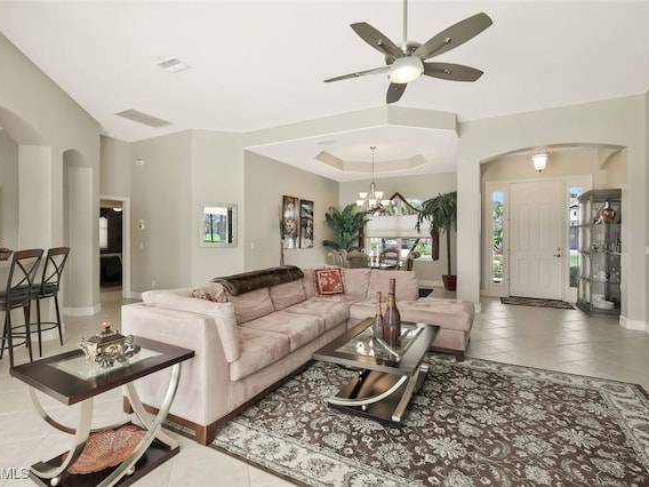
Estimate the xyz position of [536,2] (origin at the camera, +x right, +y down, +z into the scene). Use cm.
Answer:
(182, -206, 303)

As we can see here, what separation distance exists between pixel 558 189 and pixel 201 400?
7.37 meters

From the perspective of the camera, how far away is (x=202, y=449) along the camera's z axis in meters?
2.08

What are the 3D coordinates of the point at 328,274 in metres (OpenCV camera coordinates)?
(0.05, 0.42, 4.67)

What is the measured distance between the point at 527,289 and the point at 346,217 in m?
4.27

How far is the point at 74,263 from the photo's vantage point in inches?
216

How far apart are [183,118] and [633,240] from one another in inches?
271

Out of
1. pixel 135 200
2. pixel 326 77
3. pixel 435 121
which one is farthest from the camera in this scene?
pixel 135 200

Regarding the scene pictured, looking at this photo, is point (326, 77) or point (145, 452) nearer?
point (145, 452)

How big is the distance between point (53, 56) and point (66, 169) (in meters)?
2.03

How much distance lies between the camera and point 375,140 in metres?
5.95

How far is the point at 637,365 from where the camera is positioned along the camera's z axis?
350 centimetres

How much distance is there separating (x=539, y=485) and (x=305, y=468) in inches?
47.5

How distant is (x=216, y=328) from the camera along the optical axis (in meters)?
2.22

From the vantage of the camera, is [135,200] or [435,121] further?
[135,200]

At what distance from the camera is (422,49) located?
2549mm

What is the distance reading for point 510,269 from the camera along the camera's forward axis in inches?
283

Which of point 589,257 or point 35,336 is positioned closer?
point 35,336

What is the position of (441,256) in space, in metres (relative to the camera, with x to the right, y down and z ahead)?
(2.89, 0.32, 8.68)

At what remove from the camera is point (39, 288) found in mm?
3673

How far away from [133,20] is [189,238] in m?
3.53

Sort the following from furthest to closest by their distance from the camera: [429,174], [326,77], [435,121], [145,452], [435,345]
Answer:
[429,174], [435,121], [326,77], [435,345], [145,452]

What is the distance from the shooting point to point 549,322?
16.8 feet
